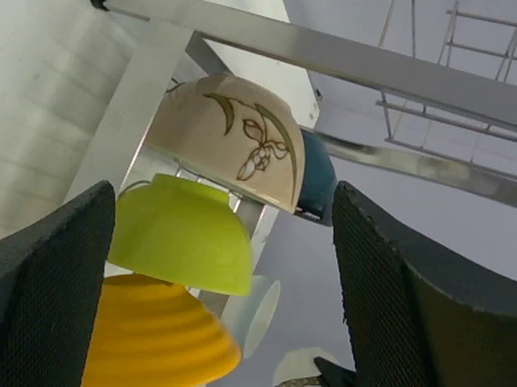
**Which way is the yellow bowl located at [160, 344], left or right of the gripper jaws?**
left

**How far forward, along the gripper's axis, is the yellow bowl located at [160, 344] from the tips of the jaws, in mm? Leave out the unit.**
19

